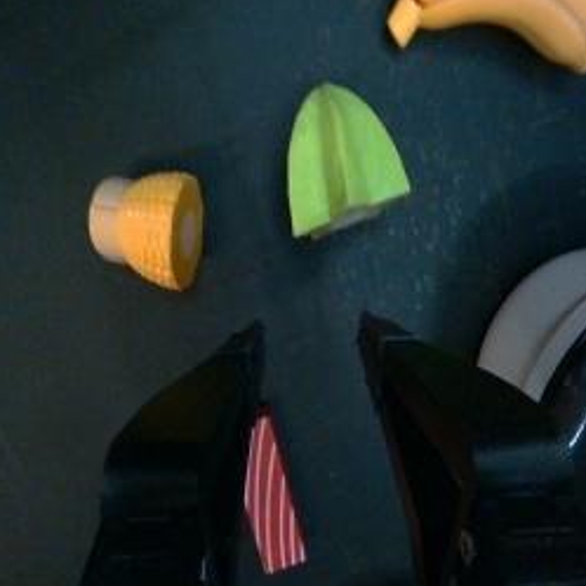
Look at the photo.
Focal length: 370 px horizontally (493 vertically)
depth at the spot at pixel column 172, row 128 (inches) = 7
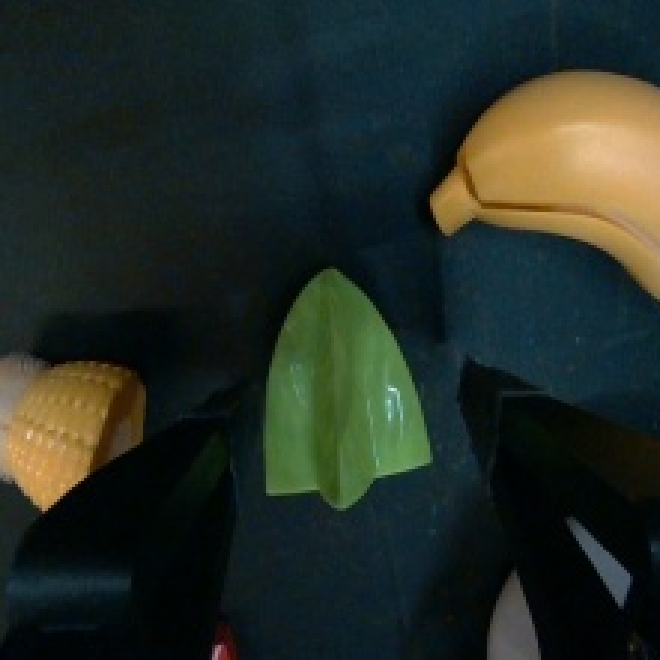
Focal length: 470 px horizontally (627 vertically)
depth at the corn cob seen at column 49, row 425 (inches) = 5
